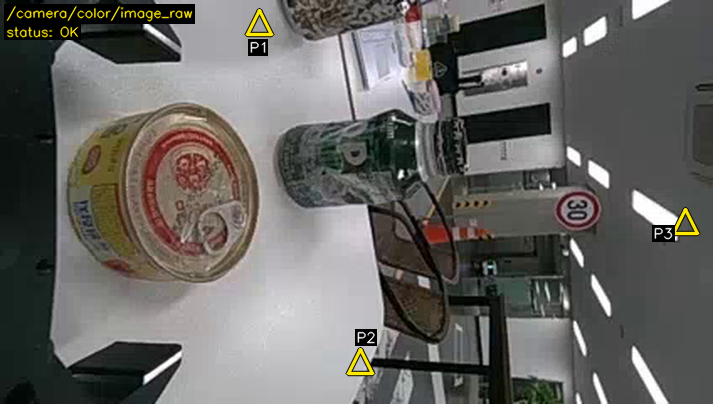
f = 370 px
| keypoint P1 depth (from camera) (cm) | 26 |
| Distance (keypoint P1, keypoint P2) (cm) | 33 |
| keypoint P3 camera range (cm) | 328 |
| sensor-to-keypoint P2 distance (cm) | 38 |
